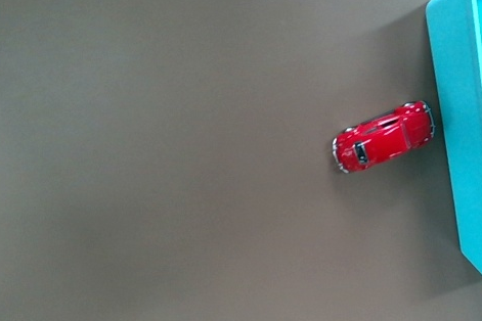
<question>Does the width of the red beetle toy at column 384, row 136 exceed 100 millimetres? Write 1 for yes and 0 for no.</question>
<answer>0</answer>
<question>The blue box at column 455, row 159 — depth (millimeters)? Roughly is fine. Leave out the unit.</question>
<answer>417</answer>
<question>Can you measure the blue box at column 455, row 159 to the red beetle toy at column 384, row 136 (millimeters)? Roughly is fine. Leave out the unit.</question>
<answer>86</answer>
